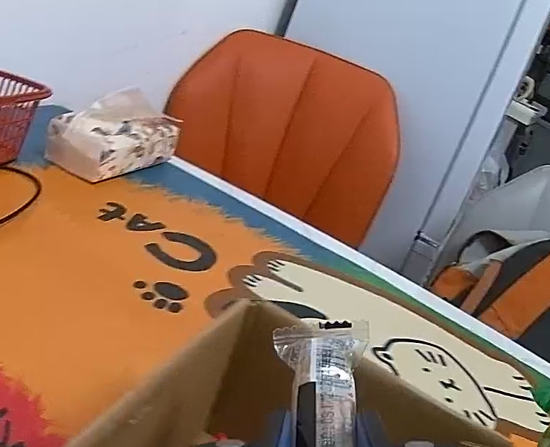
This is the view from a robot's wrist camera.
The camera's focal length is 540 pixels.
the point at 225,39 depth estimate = 1.08 m
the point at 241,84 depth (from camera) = 1.08 m
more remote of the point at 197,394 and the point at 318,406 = the point at 197,394
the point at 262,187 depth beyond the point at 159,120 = 0.52 m
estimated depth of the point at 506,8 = 0.97 m
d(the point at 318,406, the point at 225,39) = 1.04 m
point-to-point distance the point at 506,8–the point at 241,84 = 0.57 m
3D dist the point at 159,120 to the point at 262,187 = 0.53 m
